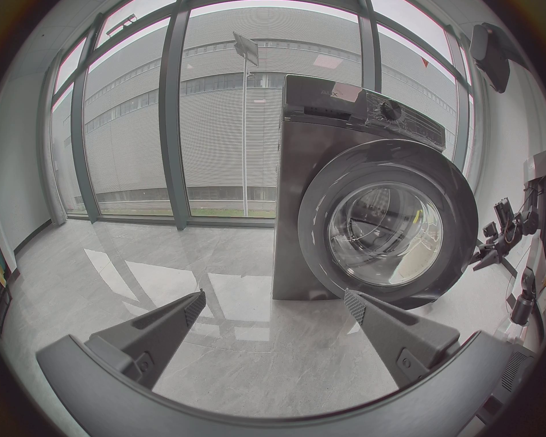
<question>What's the depth of pixel <168, 223> in this frame?</question>
<answer>The distance between the camera and pixel <168, 223> comes out to 1237 mm.</answer>
<question>Under 2000 mm from the camera, pixel <214, 136>?</question>
<answer>Yes.</answer>
<question>Distance, pixel <251, 308> to pixel <280, 87>?</question>
<answer>Straight-line distance, pixel <251, 308> to pixel <280, 87>: 1355 mm.</answer>
